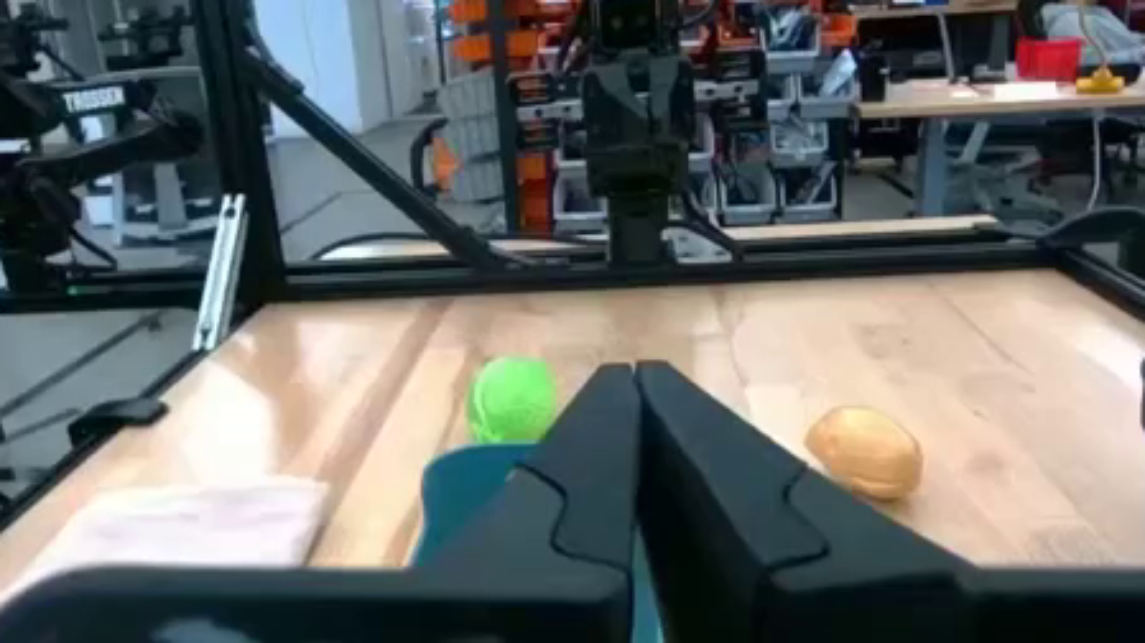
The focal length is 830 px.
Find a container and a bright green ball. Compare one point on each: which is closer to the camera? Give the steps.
Container: at (462, 478), depth ≈ 37.9 cm
Bright green ball: at (508, 401), depth ≈ 48.5 cm
Compare the depths: 37.9 < 48.5
Answer: container
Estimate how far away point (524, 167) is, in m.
2.775
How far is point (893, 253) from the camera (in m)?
0.745
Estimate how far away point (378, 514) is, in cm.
44.3
